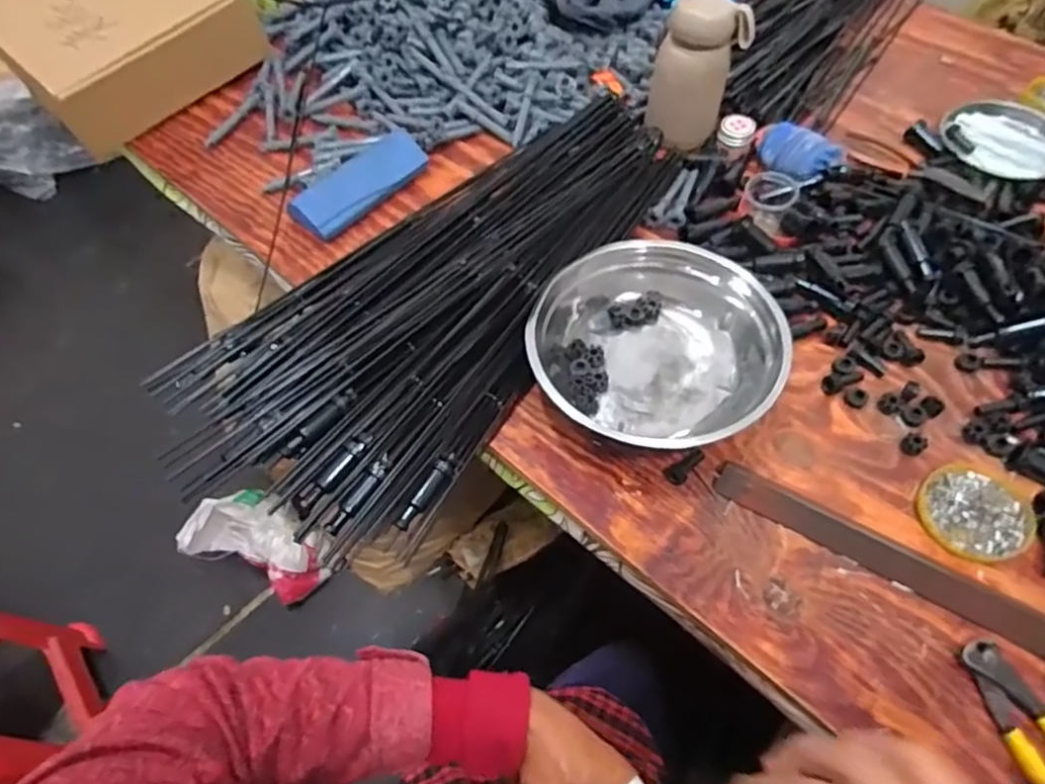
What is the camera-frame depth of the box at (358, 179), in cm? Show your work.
Edges: (301, 225), (415, 140)
Actual span across the line of sight ~ 16.0 cm
Span in pixels = sqrt((415 - 301)**2 + (225 - 140)**2) = 142 px
Focal length ~ 650 px
Depth = focal length * actual span / span in pixels = 650 * 16.0 / 142 = 73.2 cm
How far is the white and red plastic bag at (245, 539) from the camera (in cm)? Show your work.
Edges: (195, 508), (330, 575)
Actual span across the line of sight ~ 29.1 cm
Span in pixels = sqrt((330 - 195)**2 + (575 - 508)**2) = 151 px
Depth = focal length * actual span / span in pixels = 650 * 29.1 / 151 = 125.3 cm
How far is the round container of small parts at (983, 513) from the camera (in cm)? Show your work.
Edges: (919, 487), (1031, 544)
Actual span across the line of sight ~ 10.4 cm
Span in pixels = sqrt((1031 - 919)**2 + (544 - 487)**2) = 126 px
Depth = focal length * actual span / span in pixels = 650 * 10.4 / 126 = 53.7 cm
